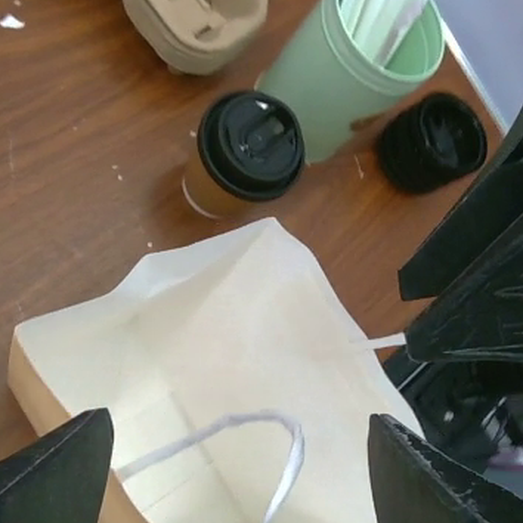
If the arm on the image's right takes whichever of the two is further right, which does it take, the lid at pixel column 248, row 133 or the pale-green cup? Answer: The pale-green cup
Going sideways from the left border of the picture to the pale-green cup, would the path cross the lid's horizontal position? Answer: Yes
